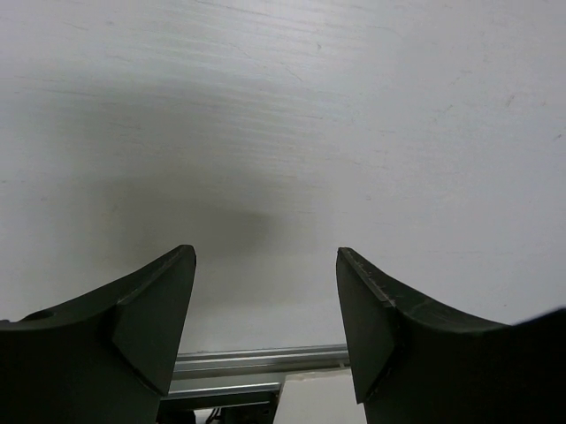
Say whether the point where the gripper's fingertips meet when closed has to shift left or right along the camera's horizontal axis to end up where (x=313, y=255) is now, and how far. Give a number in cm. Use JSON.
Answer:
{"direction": "right", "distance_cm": 2.9}

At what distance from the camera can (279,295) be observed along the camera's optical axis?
238mm

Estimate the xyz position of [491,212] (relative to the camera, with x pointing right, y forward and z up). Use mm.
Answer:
(153, 243, 3)

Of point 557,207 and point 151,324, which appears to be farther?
point 557,207

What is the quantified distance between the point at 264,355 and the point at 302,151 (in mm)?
166

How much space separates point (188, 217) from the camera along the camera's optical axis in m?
0.192

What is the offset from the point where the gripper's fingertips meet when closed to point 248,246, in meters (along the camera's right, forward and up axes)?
(-0.012, 0.061, -0.001)

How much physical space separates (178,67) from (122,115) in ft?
0.111

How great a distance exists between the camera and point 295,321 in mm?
255

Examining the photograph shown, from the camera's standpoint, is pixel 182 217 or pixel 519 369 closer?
pixel 519 369

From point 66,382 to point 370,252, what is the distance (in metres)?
0.202

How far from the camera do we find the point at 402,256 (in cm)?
24.6

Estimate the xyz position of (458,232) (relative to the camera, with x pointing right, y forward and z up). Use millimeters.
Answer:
(131, 246, -12)

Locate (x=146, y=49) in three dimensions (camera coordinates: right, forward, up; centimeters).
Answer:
(-5.6, 14.7, 7.2)

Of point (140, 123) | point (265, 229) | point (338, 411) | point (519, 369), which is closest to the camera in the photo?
point (519, 369)

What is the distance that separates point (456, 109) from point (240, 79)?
0.124 meters

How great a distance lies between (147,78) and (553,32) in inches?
8.37

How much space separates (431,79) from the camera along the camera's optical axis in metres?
0.183

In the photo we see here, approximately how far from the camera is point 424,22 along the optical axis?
0.167m

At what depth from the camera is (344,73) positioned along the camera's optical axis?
17.1 cm

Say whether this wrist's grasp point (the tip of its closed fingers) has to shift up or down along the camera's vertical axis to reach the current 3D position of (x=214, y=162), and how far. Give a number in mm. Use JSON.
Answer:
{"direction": "up", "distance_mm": 44}

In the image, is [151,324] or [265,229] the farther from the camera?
[265,229]

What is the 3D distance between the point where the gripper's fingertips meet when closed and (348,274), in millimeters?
40

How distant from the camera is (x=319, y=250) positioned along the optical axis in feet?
0.738

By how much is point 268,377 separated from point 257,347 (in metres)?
0.041

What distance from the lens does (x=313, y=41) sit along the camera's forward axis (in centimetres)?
16.0

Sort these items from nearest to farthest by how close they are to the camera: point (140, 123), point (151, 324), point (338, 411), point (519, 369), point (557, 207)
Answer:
point (519, 369) → point (151, 324) → point (140, 123) → point (557, 207) → point (338, 411)
